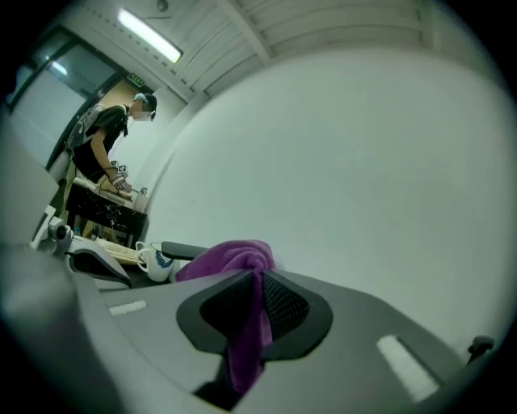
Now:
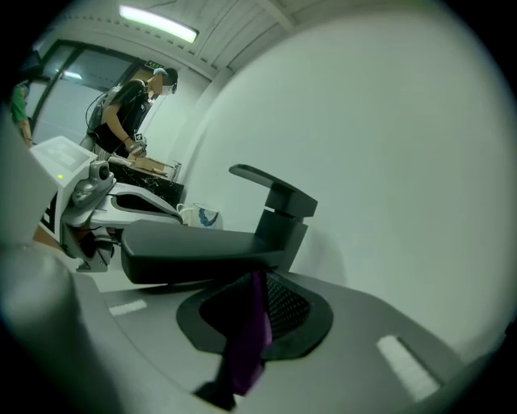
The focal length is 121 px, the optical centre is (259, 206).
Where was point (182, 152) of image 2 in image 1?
[150, 175]
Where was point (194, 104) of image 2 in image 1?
[167, 125]
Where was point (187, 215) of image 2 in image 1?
[145, 255]
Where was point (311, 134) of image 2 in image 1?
[258, 183]
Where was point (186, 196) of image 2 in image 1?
[148, 226]
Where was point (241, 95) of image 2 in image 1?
[209, 126]
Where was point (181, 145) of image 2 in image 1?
[149, 167]
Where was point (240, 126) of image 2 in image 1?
[202, 161]
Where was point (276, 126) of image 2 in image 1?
[231, 169]
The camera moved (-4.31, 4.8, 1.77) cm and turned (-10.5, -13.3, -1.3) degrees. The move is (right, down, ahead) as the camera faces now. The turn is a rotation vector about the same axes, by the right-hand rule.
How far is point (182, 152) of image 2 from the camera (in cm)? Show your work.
Same point in image 1: (150, 175)
Lens distortion: too large to triangulate
Estimated depth ≈ 134.1 cm
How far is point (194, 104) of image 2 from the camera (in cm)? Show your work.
Same point in image 1: (167, 125)
Lens distortion: too large to triangulate
Estimated depth ≈ 145.6 cm
